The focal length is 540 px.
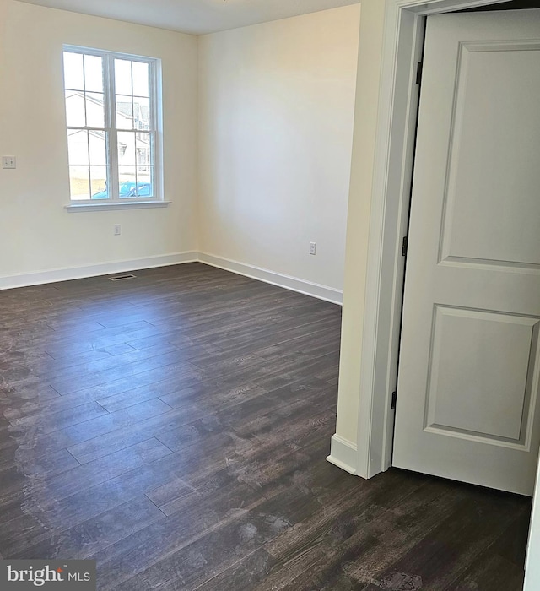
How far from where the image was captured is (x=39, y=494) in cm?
225

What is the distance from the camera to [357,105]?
2205 mm

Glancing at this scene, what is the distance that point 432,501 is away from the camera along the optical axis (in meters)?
2.28

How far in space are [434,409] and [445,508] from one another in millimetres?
413

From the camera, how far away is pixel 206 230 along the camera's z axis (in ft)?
21.8

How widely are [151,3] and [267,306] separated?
9.37 feet

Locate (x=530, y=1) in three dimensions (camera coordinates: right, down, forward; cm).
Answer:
(95, -107, 196)

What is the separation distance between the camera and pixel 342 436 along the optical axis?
98.7 inches

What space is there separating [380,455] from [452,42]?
5.78 feet

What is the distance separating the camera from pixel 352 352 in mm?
2408

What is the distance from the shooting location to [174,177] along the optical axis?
21.0 ft

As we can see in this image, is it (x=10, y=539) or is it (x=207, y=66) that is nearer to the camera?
(x=10, y=539)

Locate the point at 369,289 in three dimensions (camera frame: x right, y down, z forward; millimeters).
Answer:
(424, -27, 2283)

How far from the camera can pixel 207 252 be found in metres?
6.69

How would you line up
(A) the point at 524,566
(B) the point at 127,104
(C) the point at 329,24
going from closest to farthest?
(A) the point at 524,566 → (C) the point at 329,24 → (B) the point at 127,104

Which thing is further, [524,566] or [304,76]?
[304,76]

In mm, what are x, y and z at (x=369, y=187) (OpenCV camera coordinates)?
(410, -445, 2209)

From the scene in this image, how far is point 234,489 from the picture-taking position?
7.65 ft

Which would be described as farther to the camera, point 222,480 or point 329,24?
point 329,24

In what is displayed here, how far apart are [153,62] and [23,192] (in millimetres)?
2059

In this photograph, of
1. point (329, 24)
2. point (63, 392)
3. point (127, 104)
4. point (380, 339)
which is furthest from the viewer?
point (127, 104)

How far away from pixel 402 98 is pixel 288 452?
5.51 feet

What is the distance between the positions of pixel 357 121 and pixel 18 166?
4.10 metres
